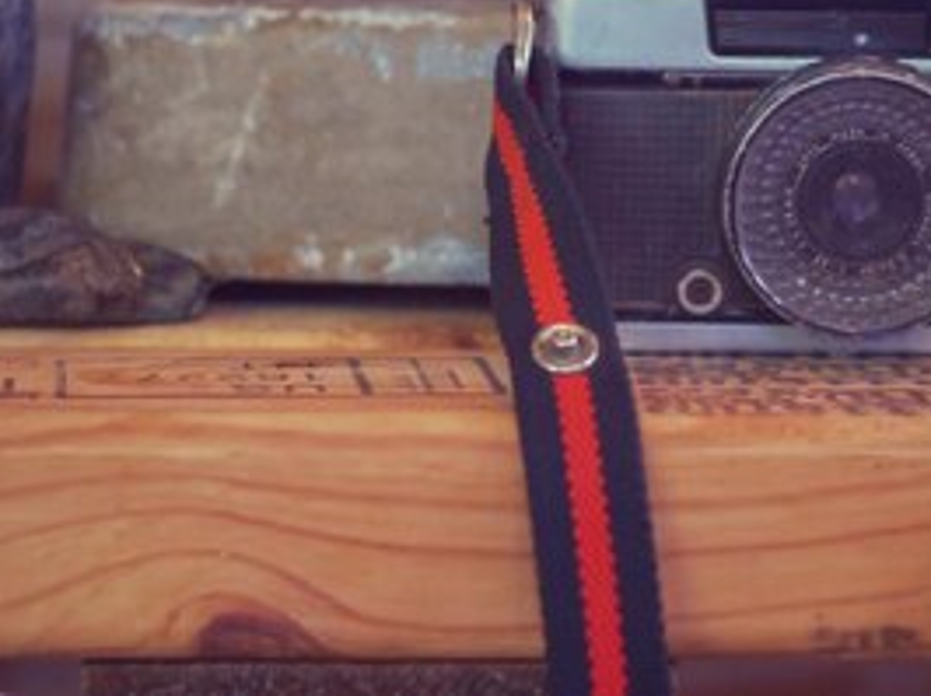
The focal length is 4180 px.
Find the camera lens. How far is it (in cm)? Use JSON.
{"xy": [859, 197], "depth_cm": 71.9}
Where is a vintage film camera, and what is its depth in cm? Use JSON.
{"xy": [862, 138], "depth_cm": 71.7}
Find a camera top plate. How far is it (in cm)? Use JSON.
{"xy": [855, 12], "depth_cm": 72.7}
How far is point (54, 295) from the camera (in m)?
0.740
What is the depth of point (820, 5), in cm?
72.6
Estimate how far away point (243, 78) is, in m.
0.773
